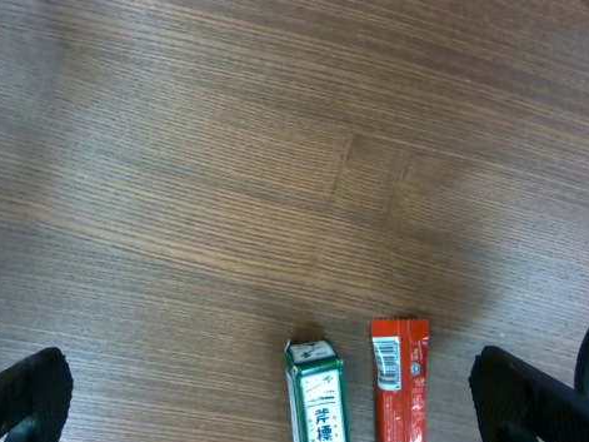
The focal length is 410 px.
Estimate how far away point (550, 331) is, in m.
0.265
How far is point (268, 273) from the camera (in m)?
0.241
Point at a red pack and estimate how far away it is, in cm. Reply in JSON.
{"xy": [398, 388], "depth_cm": 24.7}
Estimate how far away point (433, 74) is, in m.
0.238
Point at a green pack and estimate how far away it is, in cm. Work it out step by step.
Location: (313, 401)
Edges: (291, 398), (344, 394)
Apparent size = √((344 - 291)² + (398 - 394)²) = 53 px
Actual size ≈ 3.0 cm
Distance = focal length · actual size / apparent size = 410 · 3.0 / 53 = 23.2 cm
